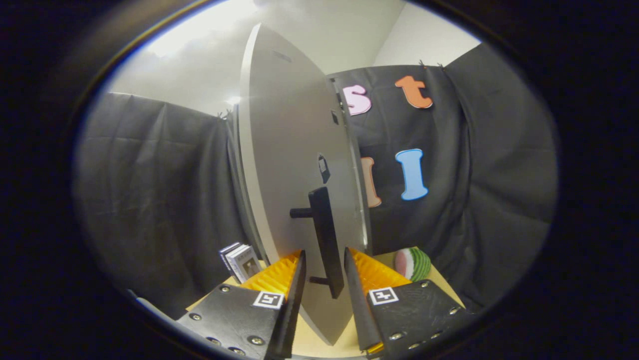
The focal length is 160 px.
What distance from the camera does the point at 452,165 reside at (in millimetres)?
718

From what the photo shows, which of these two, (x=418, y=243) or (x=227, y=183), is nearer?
(x=418, y=243)

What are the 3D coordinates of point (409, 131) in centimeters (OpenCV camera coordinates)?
(48.0, -35.0, 77.8)

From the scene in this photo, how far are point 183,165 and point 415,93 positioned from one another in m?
1.491

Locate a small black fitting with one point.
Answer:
(324, 168)

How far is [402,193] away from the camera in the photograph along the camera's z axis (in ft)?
2.793

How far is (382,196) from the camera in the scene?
2.910 ft

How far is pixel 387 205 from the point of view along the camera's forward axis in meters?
0.887

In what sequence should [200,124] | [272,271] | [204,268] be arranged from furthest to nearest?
1. [200,124]
2. [204,268]
3. [272,271]

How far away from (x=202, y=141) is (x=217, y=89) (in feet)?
2.670

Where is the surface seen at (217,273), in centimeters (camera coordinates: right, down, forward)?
(-69.4, 65.4, 75.2)

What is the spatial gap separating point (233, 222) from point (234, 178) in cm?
36.4

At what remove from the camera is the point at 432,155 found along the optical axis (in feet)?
2.494

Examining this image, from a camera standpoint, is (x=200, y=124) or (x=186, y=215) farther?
(x=200, y=124)

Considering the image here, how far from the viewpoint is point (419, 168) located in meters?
0.798

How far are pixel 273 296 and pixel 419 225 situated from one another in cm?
101.4

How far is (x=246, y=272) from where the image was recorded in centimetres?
65.5

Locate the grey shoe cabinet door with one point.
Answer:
(284,150)

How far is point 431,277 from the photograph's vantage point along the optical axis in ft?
1.577
